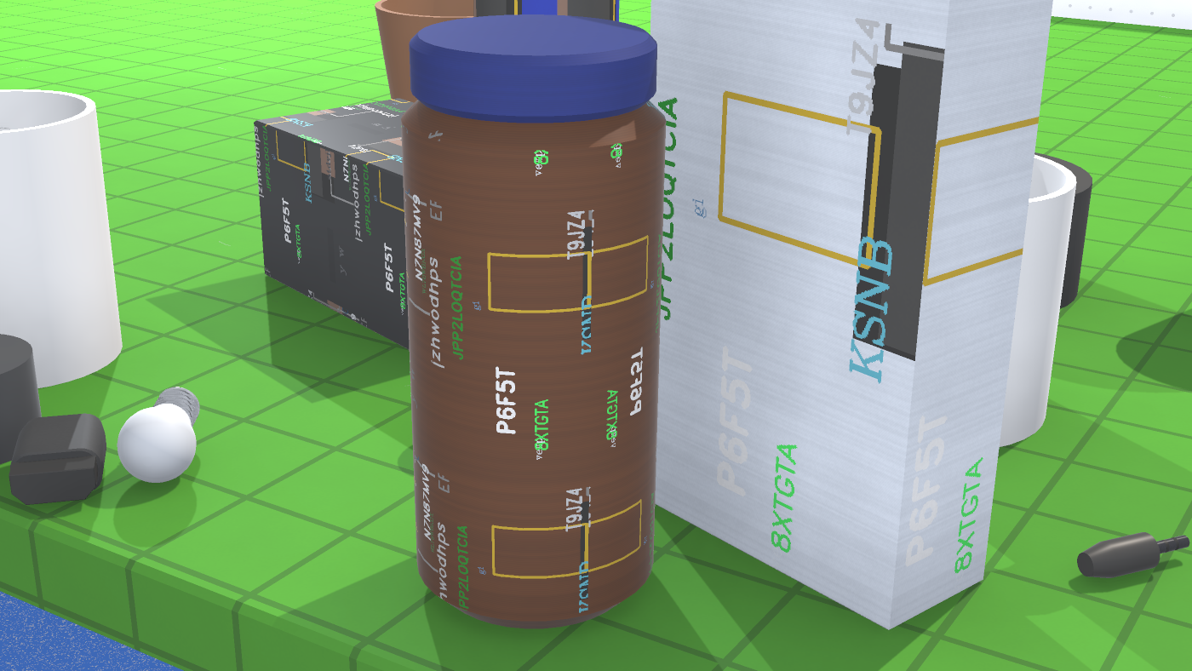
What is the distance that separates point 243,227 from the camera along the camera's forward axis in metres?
0.70

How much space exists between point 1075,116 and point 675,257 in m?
0.60

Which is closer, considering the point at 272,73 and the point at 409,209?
the point at 409,209

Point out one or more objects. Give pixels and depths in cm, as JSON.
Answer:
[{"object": "mug", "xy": [55, 235], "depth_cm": 50.9}, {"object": "bulb", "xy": [160, 437], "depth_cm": 44.3}]

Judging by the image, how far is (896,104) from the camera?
0.34m

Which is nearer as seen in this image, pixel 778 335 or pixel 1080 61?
pixel 778 335

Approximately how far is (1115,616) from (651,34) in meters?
0.20

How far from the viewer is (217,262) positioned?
0.65 m

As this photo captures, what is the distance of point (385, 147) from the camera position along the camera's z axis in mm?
571

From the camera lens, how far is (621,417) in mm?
364

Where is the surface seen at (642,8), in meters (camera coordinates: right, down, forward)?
(0.040, -0.282, 1.296)

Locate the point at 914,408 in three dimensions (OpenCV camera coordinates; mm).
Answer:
(76, 17, 361)

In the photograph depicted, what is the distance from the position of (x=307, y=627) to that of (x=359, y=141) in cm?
24.8

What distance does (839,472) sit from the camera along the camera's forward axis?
383 millimetres

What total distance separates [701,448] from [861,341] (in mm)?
73

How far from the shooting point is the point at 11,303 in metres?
0.51

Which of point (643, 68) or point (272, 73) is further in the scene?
point (272, 73)

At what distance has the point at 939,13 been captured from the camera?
32.7 centimetres
